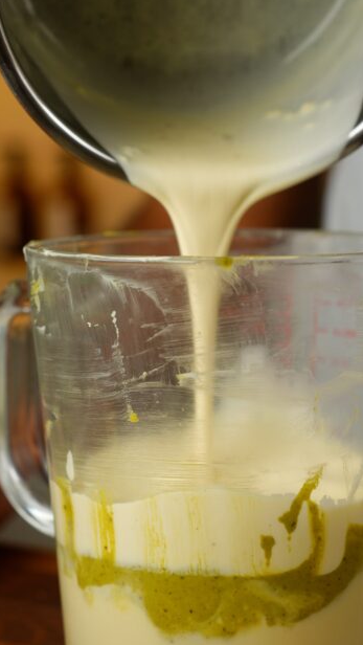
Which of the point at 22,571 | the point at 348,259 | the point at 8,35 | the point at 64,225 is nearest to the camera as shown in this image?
the point at 348,259

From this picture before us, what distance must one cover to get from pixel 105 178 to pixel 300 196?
50.5 inches

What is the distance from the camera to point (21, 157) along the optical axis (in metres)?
2.41

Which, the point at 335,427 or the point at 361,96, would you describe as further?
the point at 361,96

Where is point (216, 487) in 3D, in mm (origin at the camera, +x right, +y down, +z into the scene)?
(15, 70, 476)

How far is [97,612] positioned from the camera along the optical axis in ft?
1.71

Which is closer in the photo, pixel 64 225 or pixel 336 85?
pixel 336 85

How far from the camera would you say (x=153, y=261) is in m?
0.46

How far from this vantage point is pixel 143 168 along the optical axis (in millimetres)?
603

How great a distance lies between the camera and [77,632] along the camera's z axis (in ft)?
1.78

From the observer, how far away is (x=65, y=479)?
53cm

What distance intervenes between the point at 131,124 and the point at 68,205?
1728 millimetres

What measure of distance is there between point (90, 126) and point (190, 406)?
19 cm

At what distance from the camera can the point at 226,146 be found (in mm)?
603

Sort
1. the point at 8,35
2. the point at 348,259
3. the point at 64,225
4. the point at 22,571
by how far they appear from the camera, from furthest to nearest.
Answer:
the point at 64,225 → the point at 22,571 → the point at 8,35 → the point at 348,259

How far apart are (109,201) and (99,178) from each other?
52mm

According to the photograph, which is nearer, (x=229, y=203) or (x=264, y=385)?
(x=264, y=385)

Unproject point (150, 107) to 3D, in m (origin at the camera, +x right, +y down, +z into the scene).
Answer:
(-0.02, -0.12, 0.60)

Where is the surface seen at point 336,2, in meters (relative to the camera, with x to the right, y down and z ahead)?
(0.08, -0.17, 0.59)

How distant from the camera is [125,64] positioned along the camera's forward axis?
595 mm

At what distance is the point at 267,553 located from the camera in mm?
481

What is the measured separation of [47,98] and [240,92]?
0.34 ft

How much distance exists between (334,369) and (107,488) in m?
0.11
